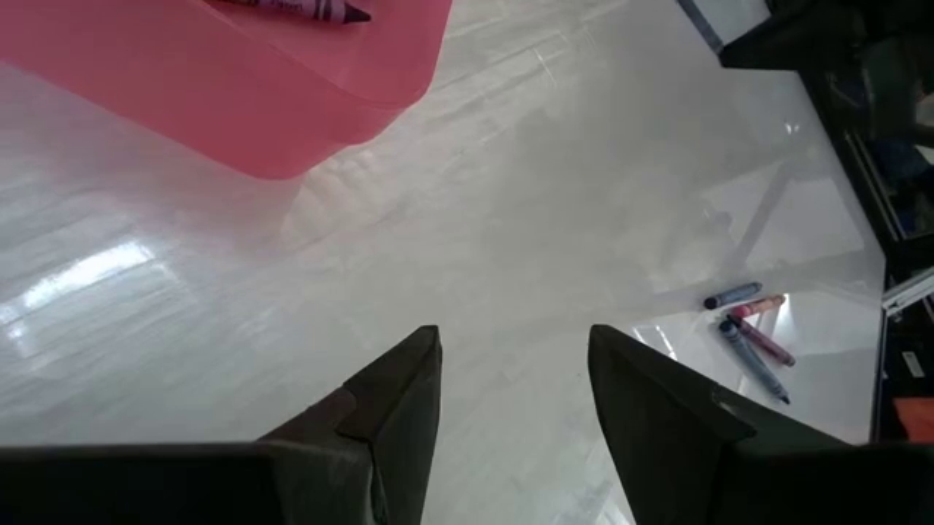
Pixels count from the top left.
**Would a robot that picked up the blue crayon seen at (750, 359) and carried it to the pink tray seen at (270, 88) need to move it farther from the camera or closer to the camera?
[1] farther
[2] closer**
2

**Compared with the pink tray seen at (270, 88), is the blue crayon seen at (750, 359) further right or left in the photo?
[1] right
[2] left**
1

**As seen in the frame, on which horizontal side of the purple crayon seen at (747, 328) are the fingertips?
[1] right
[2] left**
2

